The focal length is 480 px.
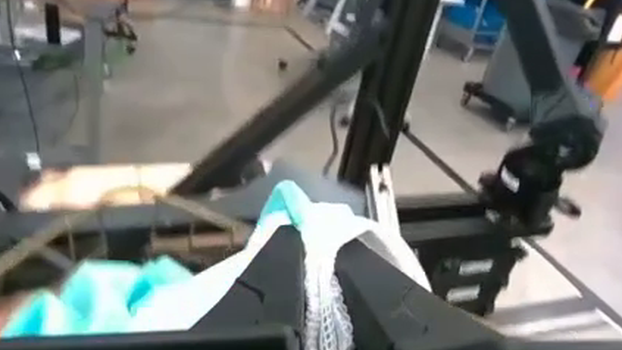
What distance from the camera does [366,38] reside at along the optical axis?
1.215 ft

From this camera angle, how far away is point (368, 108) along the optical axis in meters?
0.403

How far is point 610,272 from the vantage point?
6.926 ft

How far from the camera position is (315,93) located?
37.5cm

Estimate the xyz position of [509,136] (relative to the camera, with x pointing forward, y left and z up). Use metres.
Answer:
(3.299, -1.328, 0.265)

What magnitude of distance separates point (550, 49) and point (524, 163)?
0.128 m

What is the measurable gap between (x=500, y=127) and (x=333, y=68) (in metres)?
3.307

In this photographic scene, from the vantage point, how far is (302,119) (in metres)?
0.375

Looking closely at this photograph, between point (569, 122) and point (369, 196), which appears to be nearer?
point (369, 196)

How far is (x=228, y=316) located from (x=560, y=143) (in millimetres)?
537

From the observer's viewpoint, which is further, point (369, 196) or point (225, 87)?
point (225, 87)

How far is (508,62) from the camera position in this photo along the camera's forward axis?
352.0cm

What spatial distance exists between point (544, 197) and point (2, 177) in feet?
1.869

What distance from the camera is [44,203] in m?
0.455

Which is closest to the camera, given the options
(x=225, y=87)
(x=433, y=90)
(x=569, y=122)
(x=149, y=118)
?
(x=569, y=122)

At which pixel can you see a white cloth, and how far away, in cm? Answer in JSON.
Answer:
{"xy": [325, 228], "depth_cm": 10.2}

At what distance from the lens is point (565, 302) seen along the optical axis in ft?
6.202

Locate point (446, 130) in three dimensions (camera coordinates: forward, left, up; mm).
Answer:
(3182, -878, 296)
